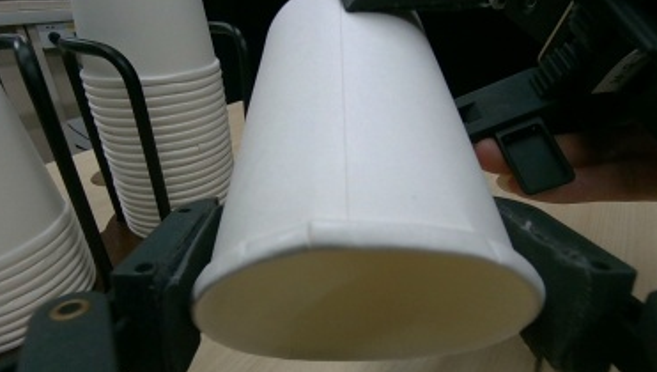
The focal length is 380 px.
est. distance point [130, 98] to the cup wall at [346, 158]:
15.1 centimeters
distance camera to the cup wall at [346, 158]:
6.1 centimeters
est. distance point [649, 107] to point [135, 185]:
23.1 centimeters
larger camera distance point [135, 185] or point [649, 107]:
point [135, 185]
